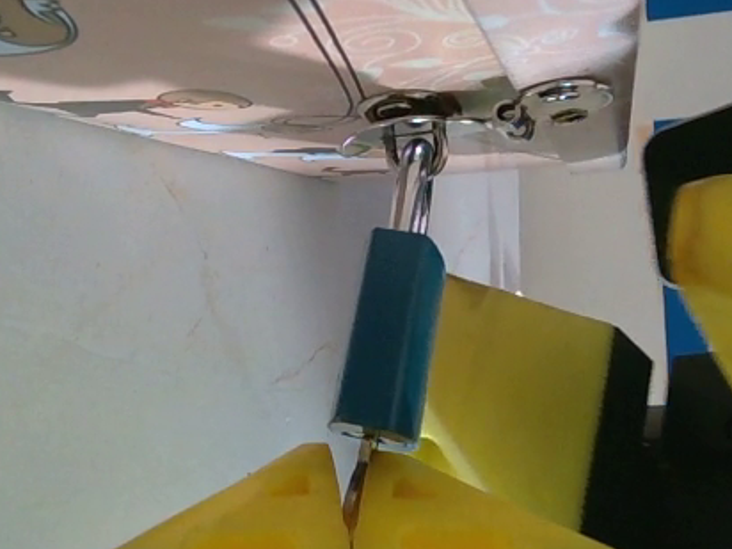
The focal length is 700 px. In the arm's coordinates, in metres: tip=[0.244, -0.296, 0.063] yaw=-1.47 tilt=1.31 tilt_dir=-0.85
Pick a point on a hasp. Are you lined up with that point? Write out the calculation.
Hasp: at (469, 121)
Spot straight below the gripper: (355, 490)
Error right in the picture: about 0.024 m
Error up in the picture: about 0.057 m
Picture right, in the arm's axes = (cos(yaw), sin(yaw)) = (cos(-1.47), sin(-1.47)) = (0.101, -0.995)
Picture up, in the arm's axes = (-sin(yaw), cos(yaw)) = (0.995, 0.101)
Move = error right * picture right + error up * picture up = 0.024 * (0.101, -0.995) + 0.057 * (0.995, 0.101) = (0.059, -0.018) m
Goal = tip + move = (0.244, -0.296) + (0.059, -0.018) = (0.303, -0.314) m
Distance to move = sqrt(0.059^2 + (-0.018)^2) = 0.062 m
Lined up (within 0.02 m)? 0.062 >= 0.02, so no
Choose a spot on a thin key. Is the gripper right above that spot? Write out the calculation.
Thin key: at (356, 493)
Spot straight below the gripper: (355, 490)
Error right in the picture: about -0.015 m
Error up in the picture: about 0.003 m
Picture right, in the arm's axes = (cos(yaw), sin(yaw)) = (cos(-1.47), sin(-1.47)) = (0.101, -0.995)
Picture up, in the arm's axes = (-sin(yaw), cos(yaw)) = (0.995, 0.101)
Move = error right * picture right + error up * picture up = -0.015 * (0.101, -0.995) + 0.003 * (0.995, 0.101) = (0.001, 0.015) m
Goal = tip + move = (0.244, -0.296) + (0.001, 0.015) = (0.245, -0.281) m
Distance to move = sqrt(0.001^2 + 0.015^2) = 0.015 m
Lined up (within 0.02 m)? 0.015 < 0.02, so yes
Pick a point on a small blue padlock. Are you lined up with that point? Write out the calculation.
Small blue padlock: at (389, 333)
Spot straight below the gripper: (355, 490)
Error right in the picture: about -0.006 m (measured parallel to the ground, though from here the point appears right of the landing spot)
Error up in the picture: about 0.022 m
Picture right, in the arm's axes = (cos(yaw), sin(yaw)) = (cos(-1.47), sin(-1.47)) = (0.101, -0.995)
Picture up, in the arm's axes = (-sin(yaw), cos(yaw)) = (0.995, 0.101)
Move = error right * picture right + error up * picture up = -0.006 * (0.101, -0.995) + 0.022 * (0.995, 0.101) = (0.021, 0.008) m
Goal = tip + move = (0.244, -0.296) + (0.021, 0.008) = (0.265, -0.288) m
Distance to move = sqrt(0.021^2 + 0.008^2) = 0.022 m
Lined up (within 0.02 m)? 0.022 >= 0.02, so no
